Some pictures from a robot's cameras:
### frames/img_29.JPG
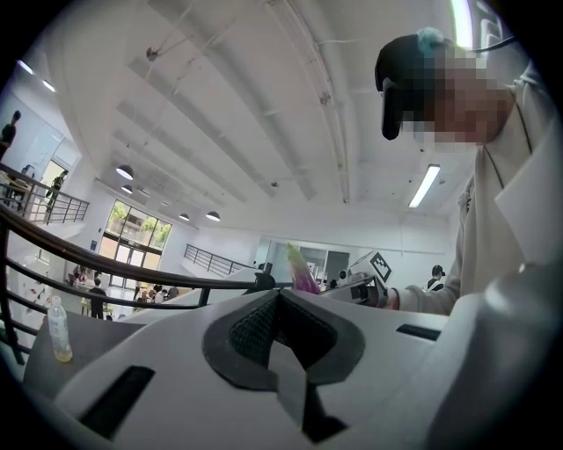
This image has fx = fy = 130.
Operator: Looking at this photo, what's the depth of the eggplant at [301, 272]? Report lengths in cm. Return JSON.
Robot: {"value_cm": 22}
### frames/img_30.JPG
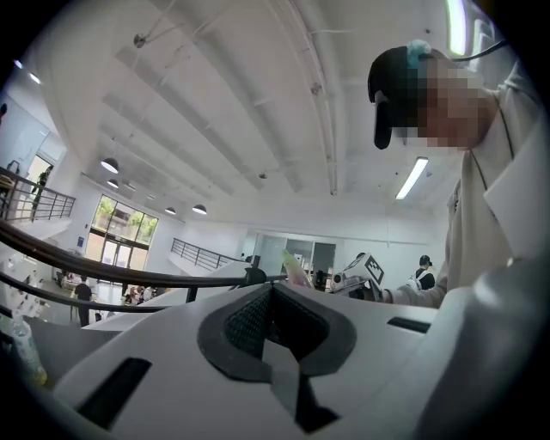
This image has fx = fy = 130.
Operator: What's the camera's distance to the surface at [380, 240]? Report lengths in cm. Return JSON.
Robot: {"value_cm": 283}
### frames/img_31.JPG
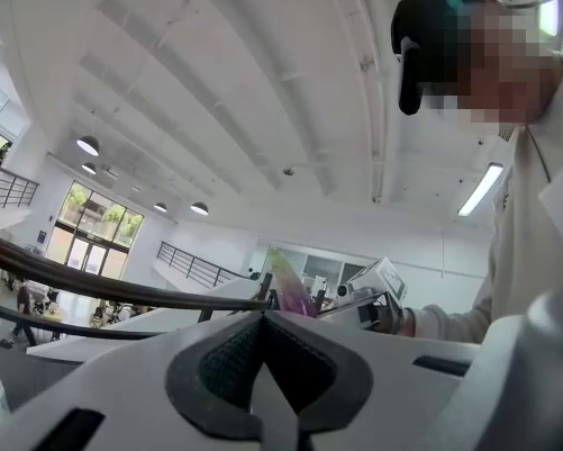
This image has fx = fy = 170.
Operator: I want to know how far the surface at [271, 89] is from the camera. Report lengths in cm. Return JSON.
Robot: {"value_cm": 200}
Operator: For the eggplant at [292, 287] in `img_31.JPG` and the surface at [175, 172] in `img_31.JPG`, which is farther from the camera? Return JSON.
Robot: {"value": "surface at [175, 172] in `img_31.JPG`"}
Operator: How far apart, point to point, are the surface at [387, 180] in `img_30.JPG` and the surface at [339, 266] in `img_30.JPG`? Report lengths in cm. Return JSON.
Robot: {"value_cm": 330}
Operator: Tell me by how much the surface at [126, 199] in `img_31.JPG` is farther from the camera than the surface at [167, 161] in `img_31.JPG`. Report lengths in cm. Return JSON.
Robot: {"value_cm": 71}
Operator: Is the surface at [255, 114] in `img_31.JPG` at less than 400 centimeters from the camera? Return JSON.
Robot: {"value": true}
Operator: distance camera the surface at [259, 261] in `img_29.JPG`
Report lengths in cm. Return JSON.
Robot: {"value_cm": 551}
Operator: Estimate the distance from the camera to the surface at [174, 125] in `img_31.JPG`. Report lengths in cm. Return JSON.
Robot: {"value_cm": 331}
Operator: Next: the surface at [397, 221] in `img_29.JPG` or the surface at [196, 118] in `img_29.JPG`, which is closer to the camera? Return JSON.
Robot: {"value": "surface at [196, 118] in `img_29.JPG`"}
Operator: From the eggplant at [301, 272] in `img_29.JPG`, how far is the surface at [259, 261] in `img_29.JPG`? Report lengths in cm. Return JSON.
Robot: {"value_cm": 558}
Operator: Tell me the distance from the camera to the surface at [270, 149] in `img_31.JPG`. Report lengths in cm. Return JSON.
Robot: {"value_cm": 361}
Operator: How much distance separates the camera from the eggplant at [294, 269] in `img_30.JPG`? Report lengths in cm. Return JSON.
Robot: {"value_cm": 22}
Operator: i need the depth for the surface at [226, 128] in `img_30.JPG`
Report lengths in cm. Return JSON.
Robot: {"value_cm": 257}
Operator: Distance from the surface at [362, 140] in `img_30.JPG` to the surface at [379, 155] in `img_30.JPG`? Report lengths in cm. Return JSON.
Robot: {"value_cm": 56}
